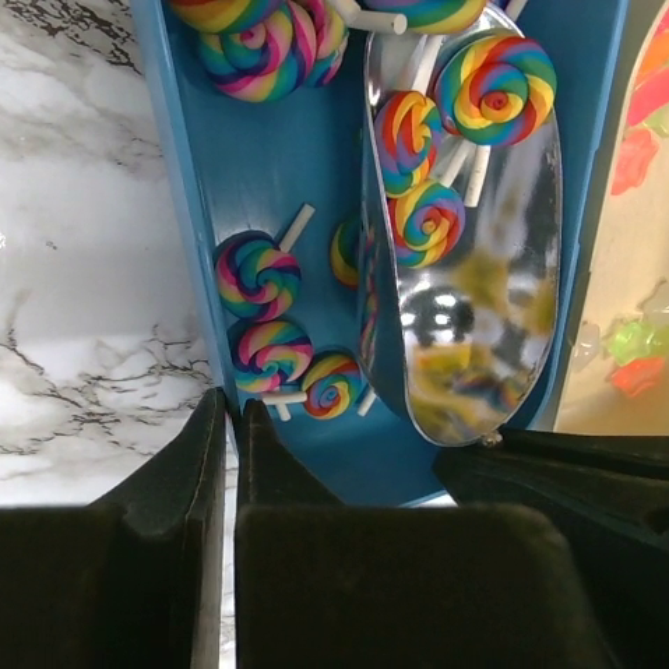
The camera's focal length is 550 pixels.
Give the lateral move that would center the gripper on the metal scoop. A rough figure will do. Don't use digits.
Six centimetres right
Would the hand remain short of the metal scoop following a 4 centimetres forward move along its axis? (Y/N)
N
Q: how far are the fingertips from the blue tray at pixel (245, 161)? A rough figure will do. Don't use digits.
Seven centimetres
